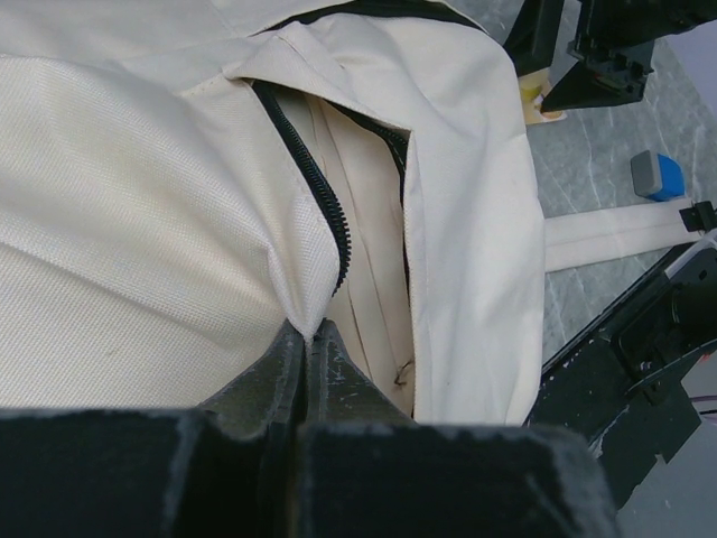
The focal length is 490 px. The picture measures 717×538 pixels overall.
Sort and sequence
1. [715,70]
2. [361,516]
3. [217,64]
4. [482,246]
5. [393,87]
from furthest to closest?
1. [715,70]
2. [482,246]
3. [393,87]
4. [217,64]
5. [361,516]

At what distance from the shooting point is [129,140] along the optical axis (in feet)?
0.57

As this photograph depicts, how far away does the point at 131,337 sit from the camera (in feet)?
0.57

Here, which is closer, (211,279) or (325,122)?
(211,279)

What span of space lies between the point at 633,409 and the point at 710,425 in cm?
10.0

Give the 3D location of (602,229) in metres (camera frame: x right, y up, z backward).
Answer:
(0.230, 0.038, -0.467)

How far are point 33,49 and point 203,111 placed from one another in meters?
0.08

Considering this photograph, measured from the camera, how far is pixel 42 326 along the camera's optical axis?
0.16 metres

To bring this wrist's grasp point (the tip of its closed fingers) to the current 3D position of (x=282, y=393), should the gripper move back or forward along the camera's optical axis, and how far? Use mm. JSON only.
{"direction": "back", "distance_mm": 63}

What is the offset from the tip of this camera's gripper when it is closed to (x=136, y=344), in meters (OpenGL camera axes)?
(-0.069, -0.009, -0.025)

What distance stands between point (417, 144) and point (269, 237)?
0.11 metres

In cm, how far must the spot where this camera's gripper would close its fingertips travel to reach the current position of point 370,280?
10.1

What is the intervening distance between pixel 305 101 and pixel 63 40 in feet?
0.36

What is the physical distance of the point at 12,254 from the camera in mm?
160

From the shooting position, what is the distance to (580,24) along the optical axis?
0.35 meters

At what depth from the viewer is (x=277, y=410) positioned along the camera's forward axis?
3.05 inches

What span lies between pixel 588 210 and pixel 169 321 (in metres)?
0.41

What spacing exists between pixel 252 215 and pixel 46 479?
14.7 cm

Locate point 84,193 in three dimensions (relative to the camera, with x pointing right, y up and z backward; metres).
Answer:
(-0.101, 0.028, -0.173)

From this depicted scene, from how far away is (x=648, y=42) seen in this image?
1.208 ft

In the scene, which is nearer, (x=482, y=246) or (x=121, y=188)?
(x=121, y=188)

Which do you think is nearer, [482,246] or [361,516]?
[361,516]

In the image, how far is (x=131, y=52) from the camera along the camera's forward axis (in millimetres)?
217

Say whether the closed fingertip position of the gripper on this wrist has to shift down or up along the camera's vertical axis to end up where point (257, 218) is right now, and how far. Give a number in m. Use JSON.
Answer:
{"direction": "up", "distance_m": 0.037}

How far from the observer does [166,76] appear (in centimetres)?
21.1

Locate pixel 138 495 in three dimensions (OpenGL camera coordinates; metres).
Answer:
(-0.014, -0.014, -0.030)

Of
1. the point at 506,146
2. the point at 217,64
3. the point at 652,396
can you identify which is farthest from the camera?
the point at 652,396
